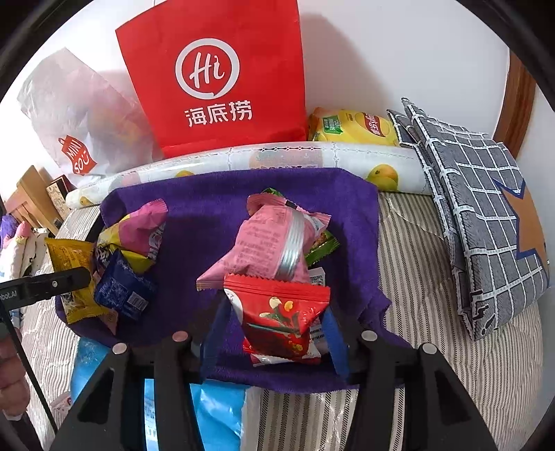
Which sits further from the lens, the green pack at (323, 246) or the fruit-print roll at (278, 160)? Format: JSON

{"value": "fruit-print roll"}

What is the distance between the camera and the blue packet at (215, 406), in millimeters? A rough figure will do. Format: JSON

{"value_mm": 87}

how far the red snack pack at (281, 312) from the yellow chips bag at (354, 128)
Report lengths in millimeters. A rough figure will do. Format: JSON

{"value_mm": 281}

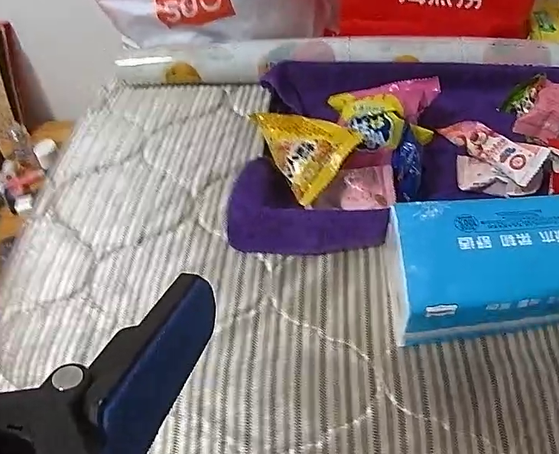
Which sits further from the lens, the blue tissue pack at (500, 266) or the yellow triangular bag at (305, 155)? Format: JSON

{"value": "yellow triangular bag"}

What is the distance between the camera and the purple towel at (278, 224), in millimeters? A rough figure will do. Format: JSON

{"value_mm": 350}

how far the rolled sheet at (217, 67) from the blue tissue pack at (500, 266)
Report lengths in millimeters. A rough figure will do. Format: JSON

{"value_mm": 363}

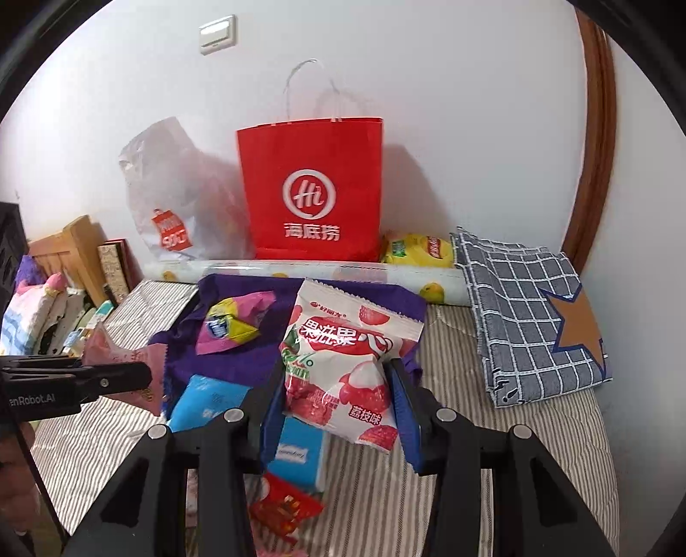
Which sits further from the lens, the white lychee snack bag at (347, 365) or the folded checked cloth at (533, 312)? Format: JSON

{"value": "folded checked cloth"}

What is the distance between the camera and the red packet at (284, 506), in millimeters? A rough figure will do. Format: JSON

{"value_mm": 147}

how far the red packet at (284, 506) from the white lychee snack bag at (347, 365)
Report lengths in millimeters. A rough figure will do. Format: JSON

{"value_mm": 159}

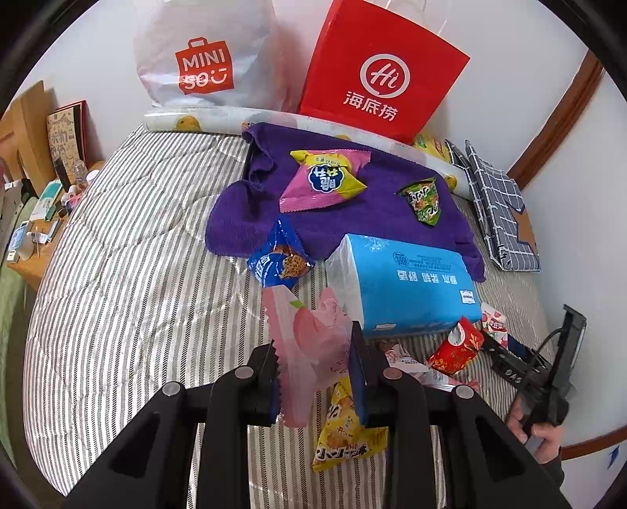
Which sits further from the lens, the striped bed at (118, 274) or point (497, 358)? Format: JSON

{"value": "point (497, 358)"}

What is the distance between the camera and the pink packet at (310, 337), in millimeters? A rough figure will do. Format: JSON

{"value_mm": 109}

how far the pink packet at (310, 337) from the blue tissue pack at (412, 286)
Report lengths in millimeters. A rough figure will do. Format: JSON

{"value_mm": 122}

